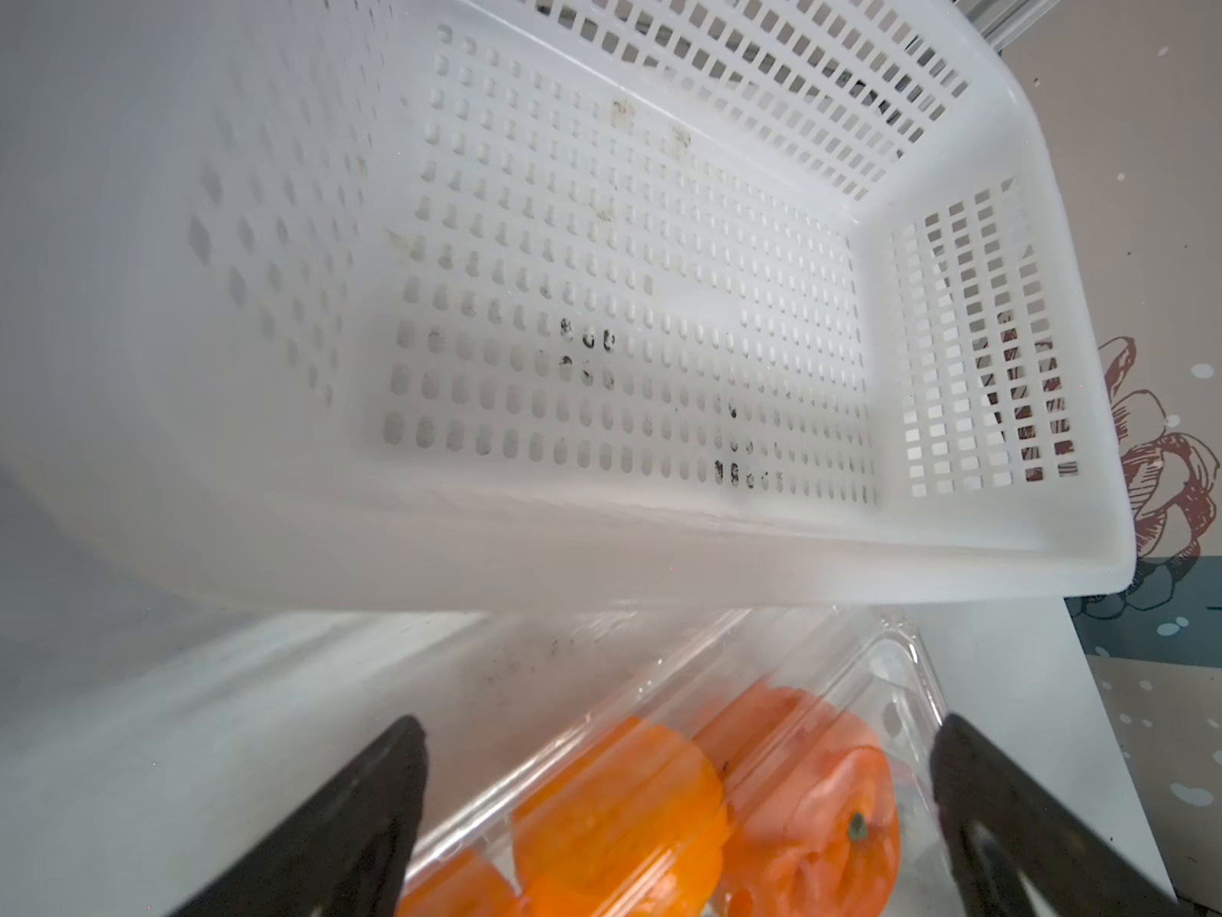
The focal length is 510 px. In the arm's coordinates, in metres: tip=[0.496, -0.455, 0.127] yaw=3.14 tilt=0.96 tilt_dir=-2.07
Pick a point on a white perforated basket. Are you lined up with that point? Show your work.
White perforated basket: pixel (499, 303)
Where the gripper would land if it went straight down: (507, 693)
Offset right in the image ≈ -0.019 m
Offset up in the image ≈ 0.135 m
Image right, in the arm's axes = (cos(yaw), sin(yaw)) = (cos(3.14), sin(3.14)) = (-1.000, 0.002)
Image up, in the arm's axes = (-sin(yaw), cos(yaw)) = (-0.002, -1.000)
Move = offset right × image right + offset up × image up = -0.019 × (-1.000, 0.002) + 0.135 × (-0.002, -1.000) = (0.019, -0.135) m
Goal = tip + move = (0.496, -0.455) + (0.019, -0.135) = (0.515, -0.590) m
Distance to move = √(0.019² + (-0.135)²) = 0.136 m
Lined up (within 0.02 m)? 0.136 ≥ 0.02, so no
